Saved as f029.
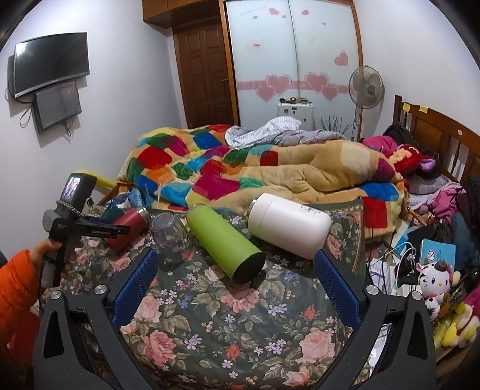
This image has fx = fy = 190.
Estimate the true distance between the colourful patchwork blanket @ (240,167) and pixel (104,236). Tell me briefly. 613 mm or so.
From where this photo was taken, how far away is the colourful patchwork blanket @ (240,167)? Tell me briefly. Approximately 781 mm.
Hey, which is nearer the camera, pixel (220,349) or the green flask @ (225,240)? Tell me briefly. Pixel (220,349) is nearer.
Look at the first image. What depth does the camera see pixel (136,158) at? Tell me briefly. The depth is 821 mm.
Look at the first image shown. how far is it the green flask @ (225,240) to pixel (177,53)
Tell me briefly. 3103 mm or so.
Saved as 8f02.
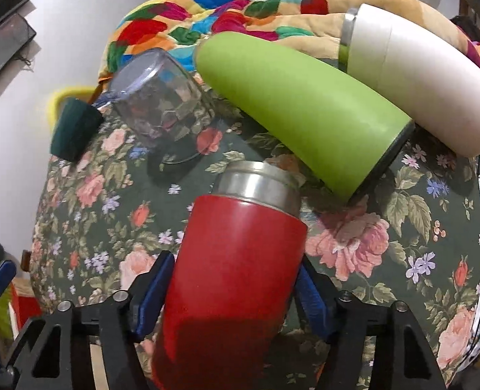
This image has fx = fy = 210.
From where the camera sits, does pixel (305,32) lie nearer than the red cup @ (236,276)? no
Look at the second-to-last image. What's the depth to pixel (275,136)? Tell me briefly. Its depth is about 830 mm.
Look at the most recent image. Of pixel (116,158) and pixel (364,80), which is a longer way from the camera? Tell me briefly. Pixel (116,158) is further.
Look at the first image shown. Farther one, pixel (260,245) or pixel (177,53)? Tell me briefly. Pixel (177,53) is the farther one.
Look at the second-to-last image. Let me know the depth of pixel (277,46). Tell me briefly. Approximately 1501 mm.
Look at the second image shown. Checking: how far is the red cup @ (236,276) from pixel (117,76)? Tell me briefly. 160 mm or so.
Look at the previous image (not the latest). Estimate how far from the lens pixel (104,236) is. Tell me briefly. Its depth is about 255 mm.
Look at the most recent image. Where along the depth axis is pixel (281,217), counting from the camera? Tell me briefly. It's 85 mm away.
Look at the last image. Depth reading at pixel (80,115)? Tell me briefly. 215 mm or so.
